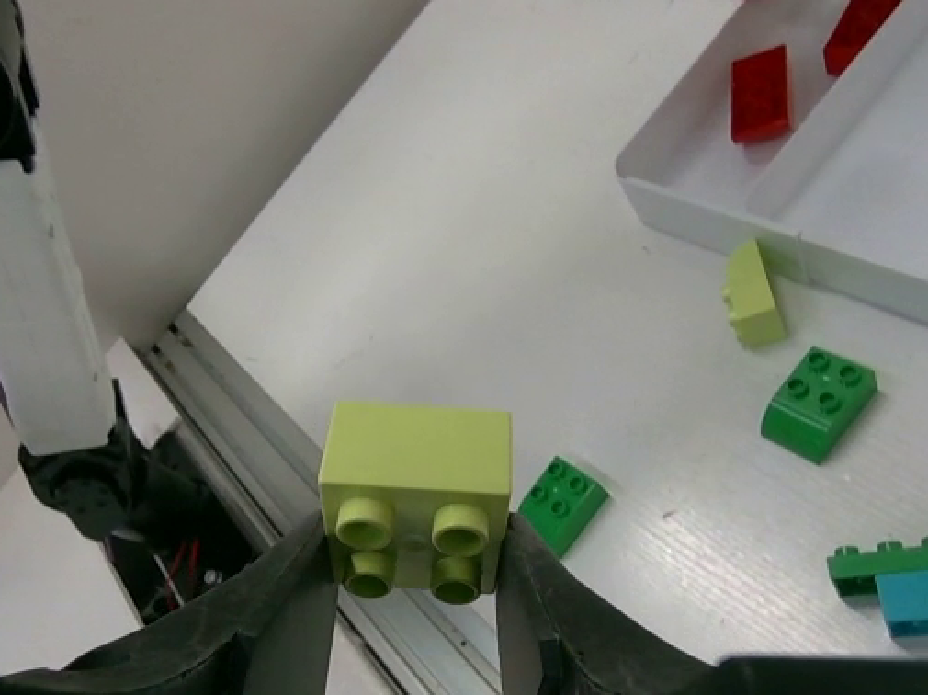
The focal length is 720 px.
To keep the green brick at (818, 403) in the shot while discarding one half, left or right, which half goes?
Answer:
left
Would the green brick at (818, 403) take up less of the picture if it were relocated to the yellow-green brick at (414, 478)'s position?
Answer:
no
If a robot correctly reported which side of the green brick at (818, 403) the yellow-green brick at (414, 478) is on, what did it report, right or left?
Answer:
left
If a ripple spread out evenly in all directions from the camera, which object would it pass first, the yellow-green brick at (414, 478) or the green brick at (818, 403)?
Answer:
the yellow-green brick
